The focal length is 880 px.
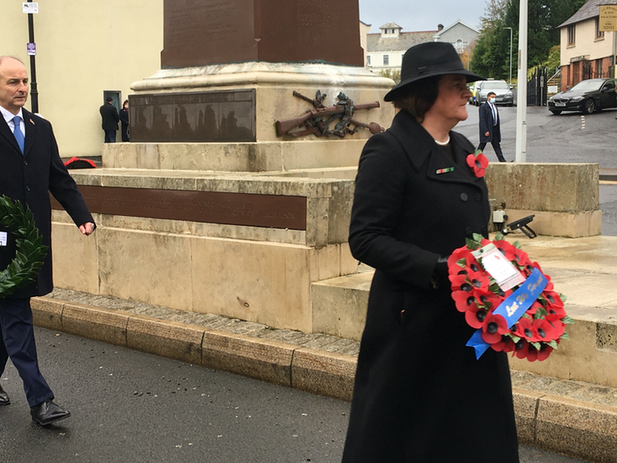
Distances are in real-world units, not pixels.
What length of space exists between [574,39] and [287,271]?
197ft

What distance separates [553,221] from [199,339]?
4703 mm

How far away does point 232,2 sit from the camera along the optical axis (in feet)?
29.5

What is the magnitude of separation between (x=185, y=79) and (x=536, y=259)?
13.5 feet

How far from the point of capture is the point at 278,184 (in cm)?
670

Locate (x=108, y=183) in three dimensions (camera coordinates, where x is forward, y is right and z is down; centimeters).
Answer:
(808, -184, -44)

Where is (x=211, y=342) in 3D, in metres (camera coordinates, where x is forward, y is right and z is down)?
(6.50, -0.72, 0.82)

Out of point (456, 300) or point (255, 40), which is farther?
point (255, 40)

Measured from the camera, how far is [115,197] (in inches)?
315

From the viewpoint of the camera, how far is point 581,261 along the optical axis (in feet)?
25.2

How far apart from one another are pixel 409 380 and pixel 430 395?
0.30 ft

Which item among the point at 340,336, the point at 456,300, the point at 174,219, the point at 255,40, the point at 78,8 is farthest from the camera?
the point at 78,8

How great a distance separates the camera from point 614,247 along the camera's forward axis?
8.61 m

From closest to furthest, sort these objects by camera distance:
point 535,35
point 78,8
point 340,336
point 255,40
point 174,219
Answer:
point 340,336, point 174,219, point 255,40, point 78,8, point 535,35

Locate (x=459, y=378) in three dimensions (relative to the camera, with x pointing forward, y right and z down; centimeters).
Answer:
(306, 53, 51)

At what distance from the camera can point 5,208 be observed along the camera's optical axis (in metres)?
5.19

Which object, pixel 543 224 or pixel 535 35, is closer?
pixel 543 224

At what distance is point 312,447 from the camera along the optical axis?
4828 mm

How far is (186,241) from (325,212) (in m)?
1.45

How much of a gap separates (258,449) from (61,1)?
2760cm

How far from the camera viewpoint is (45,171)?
5.56 meters

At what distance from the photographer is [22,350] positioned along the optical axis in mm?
5225

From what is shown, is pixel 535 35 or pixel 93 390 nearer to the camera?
pixel 93 390
